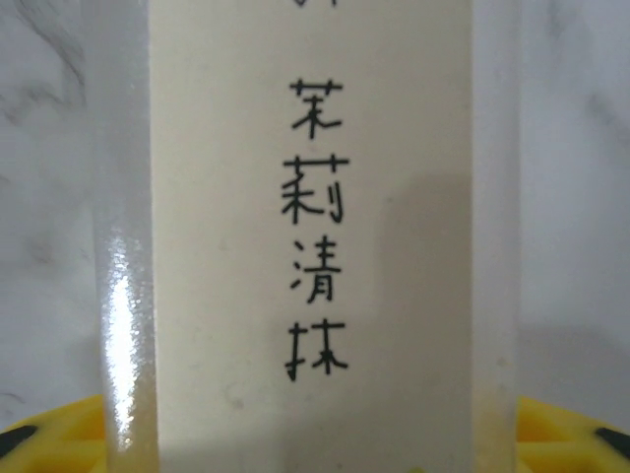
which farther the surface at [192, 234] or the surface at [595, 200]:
surface at [595, 200]
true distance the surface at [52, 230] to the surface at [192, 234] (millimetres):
101
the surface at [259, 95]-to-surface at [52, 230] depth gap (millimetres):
73
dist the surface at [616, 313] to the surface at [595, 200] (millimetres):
37
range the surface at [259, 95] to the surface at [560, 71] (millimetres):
121
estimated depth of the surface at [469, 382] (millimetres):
56
